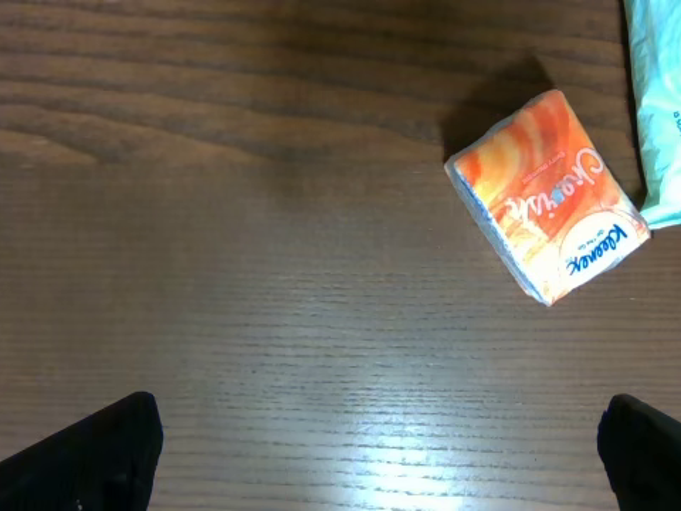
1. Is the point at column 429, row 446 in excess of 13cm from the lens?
Yes
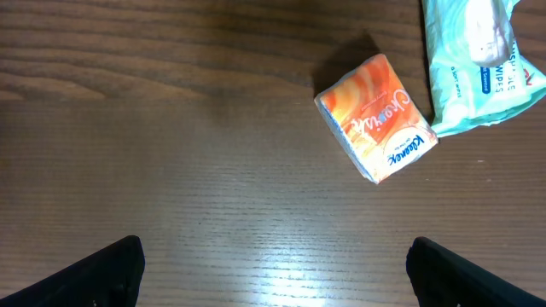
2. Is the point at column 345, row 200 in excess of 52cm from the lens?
No
